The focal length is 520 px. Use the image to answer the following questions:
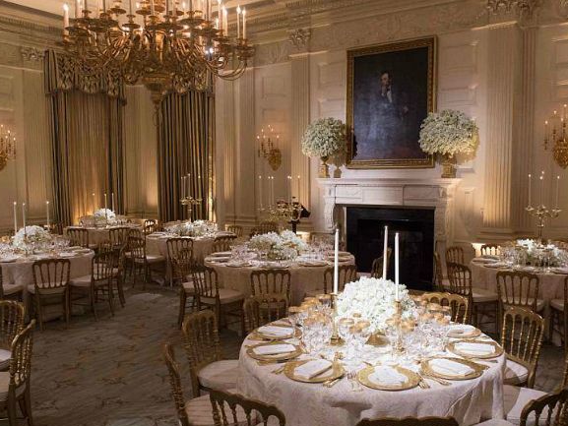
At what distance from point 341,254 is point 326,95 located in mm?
3691

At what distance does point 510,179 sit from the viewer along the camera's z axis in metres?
7.74

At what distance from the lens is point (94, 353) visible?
19.1 ft

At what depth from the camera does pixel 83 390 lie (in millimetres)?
4839

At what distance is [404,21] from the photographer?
8661 mm

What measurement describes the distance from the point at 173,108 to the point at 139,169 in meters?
2.19

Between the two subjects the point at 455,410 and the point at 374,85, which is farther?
the point at 374,85

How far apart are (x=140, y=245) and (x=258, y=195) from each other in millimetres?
2874

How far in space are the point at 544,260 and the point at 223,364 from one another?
165 inches

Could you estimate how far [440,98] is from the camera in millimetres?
8382

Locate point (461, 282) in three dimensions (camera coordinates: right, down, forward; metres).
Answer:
(2.12, 0.84, 6.18)

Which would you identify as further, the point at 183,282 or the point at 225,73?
the point at 225,73

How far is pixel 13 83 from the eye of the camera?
11173 millimetres

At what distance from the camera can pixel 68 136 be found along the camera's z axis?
12.0m

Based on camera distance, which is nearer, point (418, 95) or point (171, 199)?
point (418, 95)

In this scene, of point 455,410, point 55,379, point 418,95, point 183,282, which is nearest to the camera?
point 455,410

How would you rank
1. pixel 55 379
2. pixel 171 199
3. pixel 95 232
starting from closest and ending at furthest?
pixel 55 379 → pixel 95 232 → pixel 171 199

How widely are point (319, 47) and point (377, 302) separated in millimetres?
7349

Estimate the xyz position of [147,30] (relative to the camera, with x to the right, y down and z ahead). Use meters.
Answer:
(-1.34, -1.79, 5.16)

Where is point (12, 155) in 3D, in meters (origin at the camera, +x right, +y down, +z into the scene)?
(-5.73, -1.21, 11.24)

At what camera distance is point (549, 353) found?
18.1 ft

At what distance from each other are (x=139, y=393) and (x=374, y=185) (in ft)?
18.1

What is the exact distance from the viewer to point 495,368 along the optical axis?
295cm
